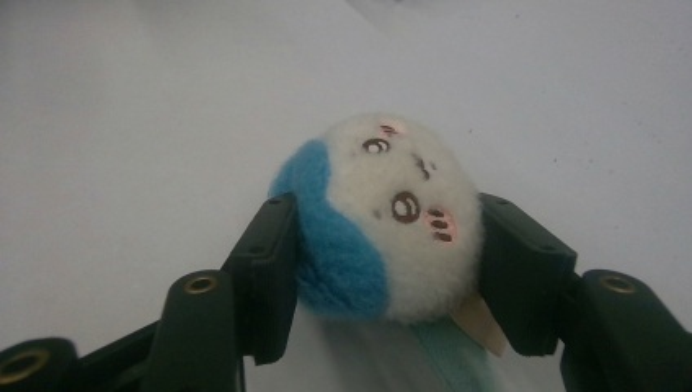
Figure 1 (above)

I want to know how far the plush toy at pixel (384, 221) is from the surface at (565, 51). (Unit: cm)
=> In the real scene, the plush toy at pixel (384, 221) and the surface at (565, 51) are separated by 18.7 cm, point to point.
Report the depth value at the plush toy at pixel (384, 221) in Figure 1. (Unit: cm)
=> From the lens, the plush toy at pixel (384, 221) in Figure 1 is about 7.3 cm away.
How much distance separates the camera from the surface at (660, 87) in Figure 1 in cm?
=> From the lens, the surface at (660, 87) in Figure 1 is about 17.5 cm away.
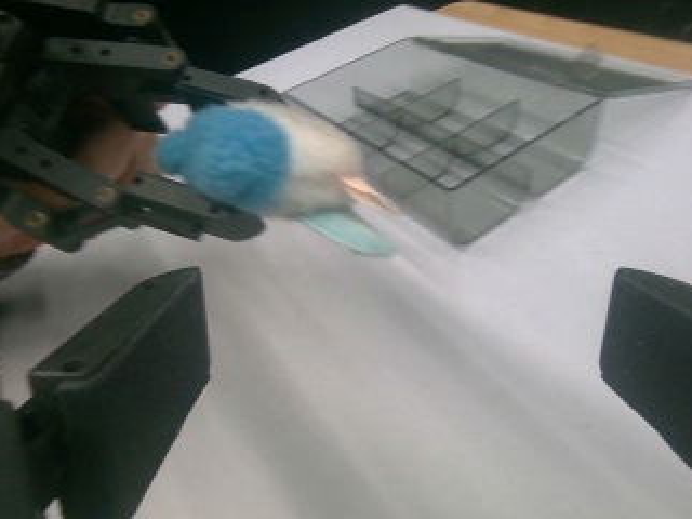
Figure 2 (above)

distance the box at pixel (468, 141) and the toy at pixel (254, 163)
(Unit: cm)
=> The real-world distance between the box at pixel (468, 141) and the toy at pixel (254, 163) is approximately 20.3 cm.
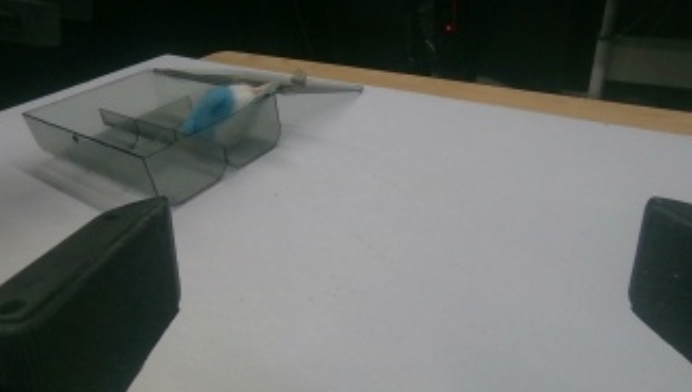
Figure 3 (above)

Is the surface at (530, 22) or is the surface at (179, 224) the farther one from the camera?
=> Of the surface at (530, 22) and the surface at (179, 224), the one with the larger depth is the surface at (530, 22).
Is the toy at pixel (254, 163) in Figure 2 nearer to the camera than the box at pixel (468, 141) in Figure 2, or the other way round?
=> Of the toy at pixel (254, 163) in Figure 2 and the box at pixel (468, 141) in Figure 2, the one nearer the lens is the toy.
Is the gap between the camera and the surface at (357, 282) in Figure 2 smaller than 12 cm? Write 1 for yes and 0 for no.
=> 0
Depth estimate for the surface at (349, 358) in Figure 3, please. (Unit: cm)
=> Along the camera's viewing axis, the surface at (349, 358) in Figure 3 is 20.6 cm out.
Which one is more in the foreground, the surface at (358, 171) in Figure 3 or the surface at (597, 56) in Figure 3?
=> Of the two, the surface at (358, 171) in Figure 3 and the surface at (597, 56) in Figure 3, the one nearest the camera is the surface at (358, 171) in Figure 3.
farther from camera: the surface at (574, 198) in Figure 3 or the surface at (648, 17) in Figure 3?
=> Comparing how far the surface at (574, 198) in Figure 3 and the surface at (648, 17) in Figure 3 are from the camera, the farther is the surface at (648, 17) in Figure 3.
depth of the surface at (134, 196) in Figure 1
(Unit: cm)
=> The depth of the surface at (134, 196) in Figure 1 is 14.5 cm.
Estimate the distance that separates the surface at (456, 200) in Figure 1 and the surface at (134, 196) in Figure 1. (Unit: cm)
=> Between the surface at (456, 200) in Figure 1 and the surface at (134, 196) in Figure 1, the distance is 12.9 cm.
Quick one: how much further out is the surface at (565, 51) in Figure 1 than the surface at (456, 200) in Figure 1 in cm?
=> Along the viewing axis, the surface at (565, 51) in Figure 1 lies beyond the surface at (456, 200) in Figure 1 by 11.5 cm.
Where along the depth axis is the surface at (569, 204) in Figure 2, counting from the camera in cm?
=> By my estimate, the surface at (569, 204) in Figure 2 is 27.7 cm from the camera.
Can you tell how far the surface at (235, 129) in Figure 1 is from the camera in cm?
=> The range from the camera to the surface at (235, 129) in Figure 1 is 16.5 cm.
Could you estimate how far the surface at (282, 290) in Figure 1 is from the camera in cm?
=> The range from the camera to the surface at (282, 290) in Figure 1 is 6.7 cm.
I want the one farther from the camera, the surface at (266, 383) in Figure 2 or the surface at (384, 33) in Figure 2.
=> Out of the surface at (266, 383) in Figure 2 and the surface at (384, 33) in Figure 2, the one further from the camera is the surface at (384, 33) in Figure 2.
